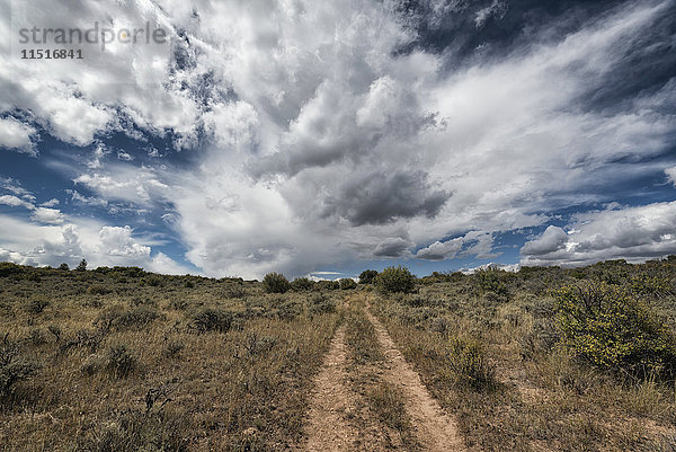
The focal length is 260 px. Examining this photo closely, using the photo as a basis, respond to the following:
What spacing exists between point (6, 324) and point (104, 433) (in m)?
13.0

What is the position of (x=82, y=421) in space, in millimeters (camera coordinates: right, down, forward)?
(-4730, 3613, 4910)

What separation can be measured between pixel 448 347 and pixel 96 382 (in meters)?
10.4

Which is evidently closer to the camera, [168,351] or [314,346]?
[168,351]

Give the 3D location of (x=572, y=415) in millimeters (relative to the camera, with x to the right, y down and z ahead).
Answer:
(5020, 4045, 5660)

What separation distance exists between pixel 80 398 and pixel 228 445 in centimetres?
378

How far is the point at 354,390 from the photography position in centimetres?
743

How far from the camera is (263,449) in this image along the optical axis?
477 centimetres

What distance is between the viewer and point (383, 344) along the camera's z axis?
12211 millimetres

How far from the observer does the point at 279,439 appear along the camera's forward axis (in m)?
5.14

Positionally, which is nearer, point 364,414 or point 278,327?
point 364,414

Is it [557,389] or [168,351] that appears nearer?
[557,389]

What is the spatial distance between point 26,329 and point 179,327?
5224 millimetres

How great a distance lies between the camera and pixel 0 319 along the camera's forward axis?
40.6ft

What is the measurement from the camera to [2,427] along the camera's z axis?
4574 mm

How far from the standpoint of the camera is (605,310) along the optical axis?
292 inches

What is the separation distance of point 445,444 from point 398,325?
10.1m

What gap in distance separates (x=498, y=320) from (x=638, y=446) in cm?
924

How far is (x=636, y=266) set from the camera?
37375 millimetres

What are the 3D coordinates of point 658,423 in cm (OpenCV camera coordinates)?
(645, 397, 533)

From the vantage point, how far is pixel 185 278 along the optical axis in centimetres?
6228

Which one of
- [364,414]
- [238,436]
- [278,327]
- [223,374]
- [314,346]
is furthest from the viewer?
[278,327]

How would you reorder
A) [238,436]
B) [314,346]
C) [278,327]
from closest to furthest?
[238,436], [314,346], [278,327]
